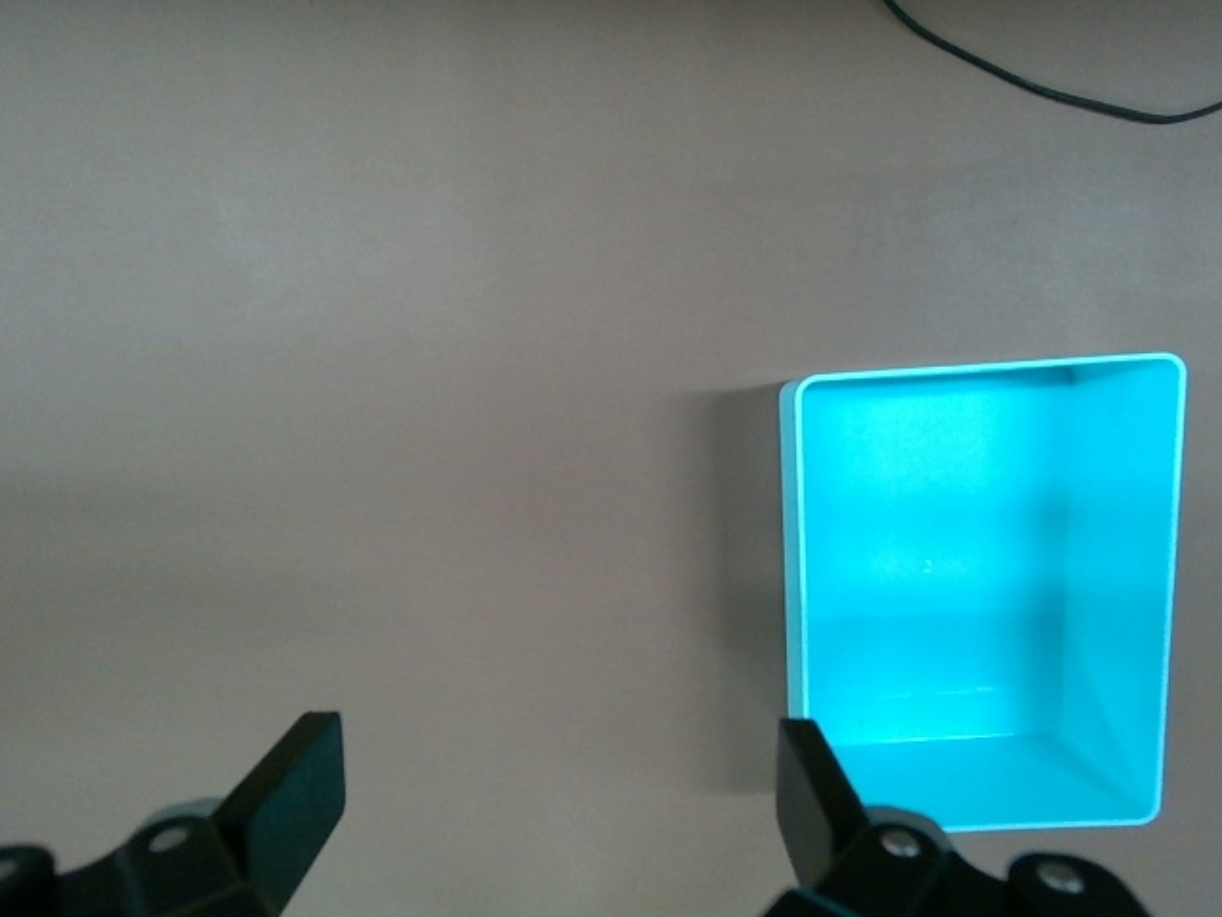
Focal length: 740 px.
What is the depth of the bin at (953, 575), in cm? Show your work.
Actual size: about 32.3 cm
Opposite edges: (982, 366), (995, 830)
Apparent size = sqrt((995 - 982)^2 + (830 - 366)^2) = 464 px
Depth = focal length * actual size / apparent size = 740 * 32.3 / 464 = 51.5 cm
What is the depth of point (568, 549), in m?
0.575
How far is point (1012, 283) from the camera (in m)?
0.538
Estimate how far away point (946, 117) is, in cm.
52.1
